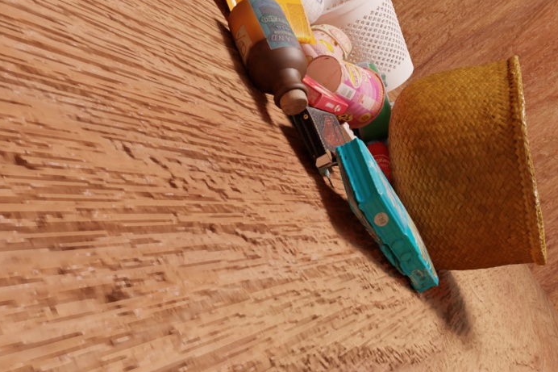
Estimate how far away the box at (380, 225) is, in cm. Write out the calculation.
Edges: (339, 146), (430, 288)
Real size across the line of sight ~ 20.0 cm
Size in pixels = sqrt((430 - 339)**2 + (288 - 146)**2) = 169 px
Focal length ~ 740 px
Depth = focal length * real size / size in pixels = 740 * 20.0 / 169 = 87.6 cm
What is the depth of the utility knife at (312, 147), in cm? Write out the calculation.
Edges: (297, 114), (338, 192)
Real size across the line of sight ~ 10.4 cm
Size in pixels = sqrt((338 - 297)**2 + (192 - 114)**2) = 88 px
Depth = focal length * real size / size in pixels = 740 * 10.4 / 88 = 87.5 cm
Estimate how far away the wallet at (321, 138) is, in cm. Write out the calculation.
Edges: (305, 109), (334, 162)
Real size across the line of sight ~ 7.2 cm
Size in pixels = sqrt((334 - 305)**2 + (162 - 109)**2) = 60 px
Depth = focal length * real size / size in pixels = 740 * 7.2 / 60 = 88.8 cm
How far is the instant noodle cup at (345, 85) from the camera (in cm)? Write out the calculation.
Edges: (319, 55), (371, 122)
Real size across the line of sight ~ 12.3 cm
Size in pixels = sqrt((371 - 319)**2 + (122 - 55)**2) = 85 px
Depth = focal length * real size / size in pixels = 740 * 12.3 / 85 = 107.1 cm
